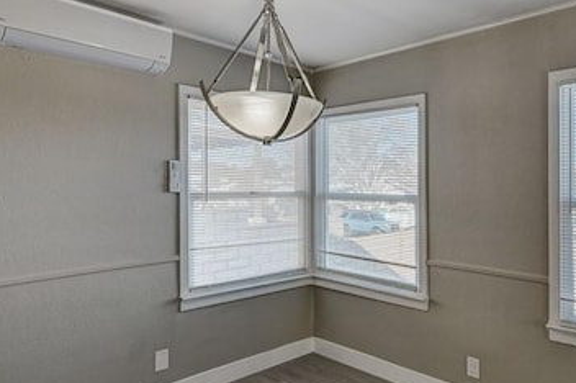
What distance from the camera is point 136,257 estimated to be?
3034 mm

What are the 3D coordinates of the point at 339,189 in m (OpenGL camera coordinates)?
(0.45, 0.02, -3.72)

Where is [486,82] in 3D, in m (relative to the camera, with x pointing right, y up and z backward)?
(1.27, 0.69, -2.69)

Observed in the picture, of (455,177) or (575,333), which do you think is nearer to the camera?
(575,333)

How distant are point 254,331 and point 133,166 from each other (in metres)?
1.54

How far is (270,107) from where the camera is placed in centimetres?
172

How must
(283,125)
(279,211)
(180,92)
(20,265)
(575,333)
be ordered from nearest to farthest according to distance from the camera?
(283,125), (575,333), (20,265), (180,92), (279,211)

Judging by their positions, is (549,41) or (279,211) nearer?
(549,41)

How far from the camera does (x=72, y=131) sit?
2.80m

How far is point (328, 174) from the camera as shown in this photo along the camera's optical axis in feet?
12.5

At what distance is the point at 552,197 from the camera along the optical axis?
7.66ft

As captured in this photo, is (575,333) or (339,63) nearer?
(575,333)

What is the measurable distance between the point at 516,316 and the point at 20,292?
2.79m

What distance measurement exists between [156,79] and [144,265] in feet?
3.95

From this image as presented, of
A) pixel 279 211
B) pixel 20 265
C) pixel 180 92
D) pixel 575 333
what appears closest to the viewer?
pixel 575 333

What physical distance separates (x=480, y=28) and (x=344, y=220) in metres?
1.78

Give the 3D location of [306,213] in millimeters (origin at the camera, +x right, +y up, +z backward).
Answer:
(193, -191, -3923)

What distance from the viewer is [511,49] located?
8.39 ft

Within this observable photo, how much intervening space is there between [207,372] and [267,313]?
0.61 meters

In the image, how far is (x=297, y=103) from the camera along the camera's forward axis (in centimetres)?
171

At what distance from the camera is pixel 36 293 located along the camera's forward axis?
271cm

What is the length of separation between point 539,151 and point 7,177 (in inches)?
114

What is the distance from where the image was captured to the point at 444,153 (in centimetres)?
294
